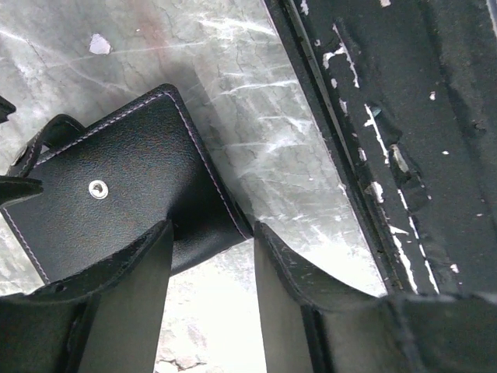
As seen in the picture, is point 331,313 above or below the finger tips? In the picture, point 331,313 is below the finger tips.
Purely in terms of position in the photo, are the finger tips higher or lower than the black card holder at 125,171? The finger tips are lower in the photo.
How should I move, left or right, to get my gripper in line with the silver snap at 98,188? Left, no doubt.
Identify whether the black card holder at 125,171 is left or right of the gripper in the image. Left!
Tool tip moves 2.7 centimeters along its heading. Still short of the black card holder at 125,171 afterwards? no
